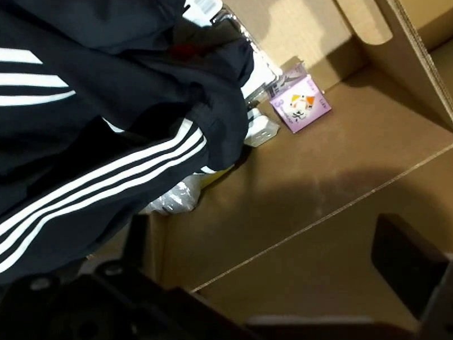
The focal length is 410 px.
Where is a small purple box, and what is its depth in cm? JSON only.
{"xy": [299, 103], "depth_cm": 56.4}
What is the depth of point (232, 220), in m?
0.54
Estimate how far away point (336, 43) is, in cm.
57.8
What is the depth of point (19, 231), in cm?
37.7
